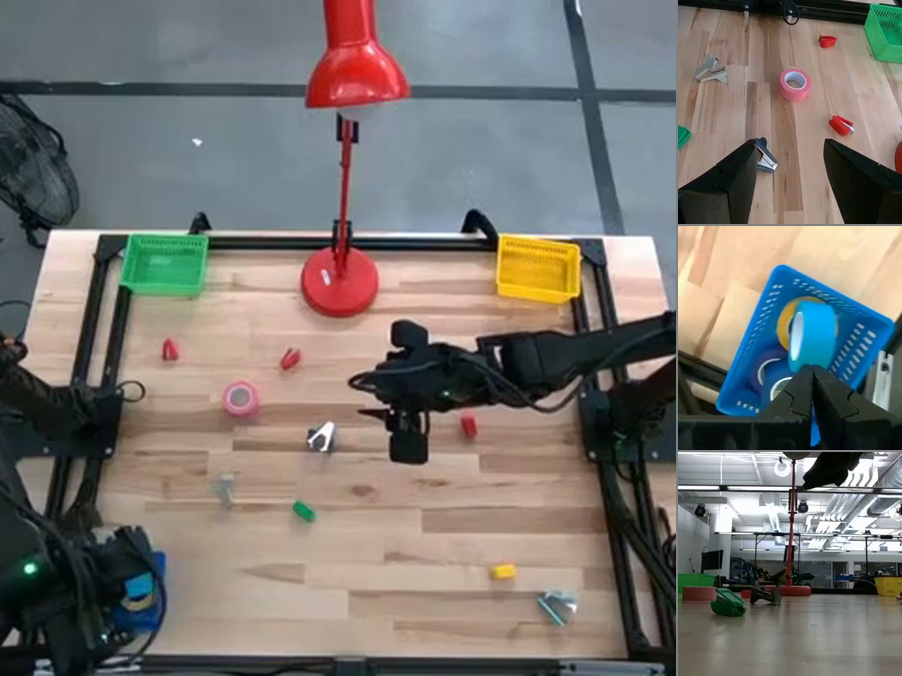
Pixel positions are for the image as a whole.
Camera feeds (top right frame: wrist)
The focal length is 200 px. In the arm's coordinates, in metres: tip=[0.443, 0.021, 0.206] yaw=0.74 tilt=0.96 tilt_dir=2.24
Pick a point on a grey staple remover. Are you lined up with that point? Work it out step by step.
Grey staple remover: pixel (766, 158)
Going straight down, the gripper lands at: (766, 209)
Offset right in the image: about -0.004 m
Offset up in the image: about 0.067 m
Image right, in the arm's axes = (cos(yaw), sin(yaw)) = (cos(0.74), sin(0.74)) = (0.738, 0.674)
Image up, in the arm's axes = (-sin(yaw), cos(yaw)) = (-0.674, 0.738)
Move = offset right * image right + offset up * image up = -0.004 * (0.738, 0.674) + 0.067 * (-0.674, 0.738) = (-0.048, 0.047) m
Target = tip + move = (0.443, 0.021) + (-0.048, 0.047) = (0.395, 0.068) m
Distance to move = sqrt((-0.048)^2 + 0.047^2) = 0.067 m
Lined up (within 0.02 m)? 0.067 >= 0.02, so no
